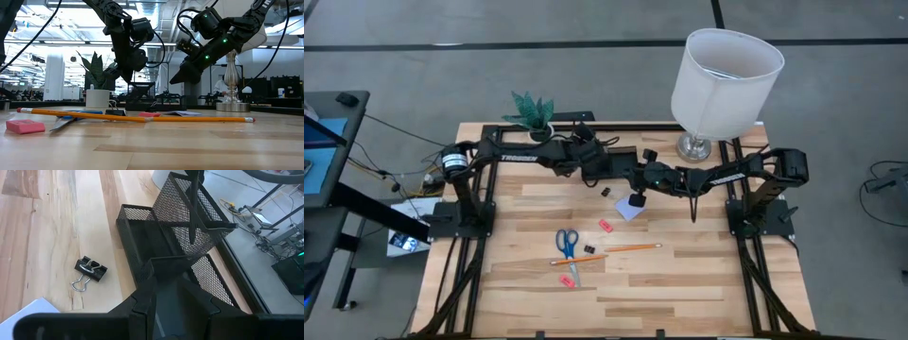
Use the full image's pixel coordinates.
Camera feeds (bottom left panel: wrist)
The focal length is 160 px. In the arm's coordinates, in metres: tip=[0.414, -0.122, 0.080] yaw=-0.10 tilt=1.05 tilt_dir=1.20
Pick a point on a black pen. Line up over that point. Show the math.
Black pen: pixel (193, 208)
Where the gripper would land: (125, 314)
Gap right in the picture ≈ 0.037 m
Gap up in the picture ≈ 0.098 m
Picture right, in the arm's axes = (cos(yaw), sin(yaw)) = (cos(-0.10), sin(-0.10)) = (0.995, -0.100)
Picture up, in the arm's axes = (-sin(yaw), cos(yaw)) = (0.100, 0.995)
Move = gap right * picture right + gap up * picture up = 0.037 * (0.995, -0.100) + 0.098 * (0.100, 0.995) = (0.047, 0.094) m
Goal = tip + move = (0.414, -0.122) + (0.047, 0.094) = (0.461, -0.028) m
Length of the move = sqrt(0.047^2 + 0.094^2) = 0.105 m
Lined up already (within 0.02 m)? 0.105 >= 0.02, so no
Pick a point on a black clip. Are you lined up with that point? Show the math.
Black clip: pixel (90, 270)
Where the gripper would land: (125, 314)
Gap right in the picture ≈ -0.050 m
Gap up in the picture ≈ 0.040 m
Picture right, in the arm's axes = (cos(yaw), sin(yaw)) = (cos(-0.10), sin(-0.10)) = (0.995, -0.100)
Picture up, in the arm's axes = (-sin(yaw), cos(yaw)) = (0.100, 0.995)
Move = gap right * picture right + gap up * picture up = -0.050 * (0.995, -0.100) + 0.040 * (0.100, 0.995) = (-0.046, 0.045) m
Goal = tip + move = (0.414, -0.122) + (-0.046, 0.045) = (0.368, -0.077) m
Length of the move = sqrt((-0.046)^2 + 0.045^2) = 0.064 m
Lined up (within 0.02 m)? 0.064 >= 0.02, so no
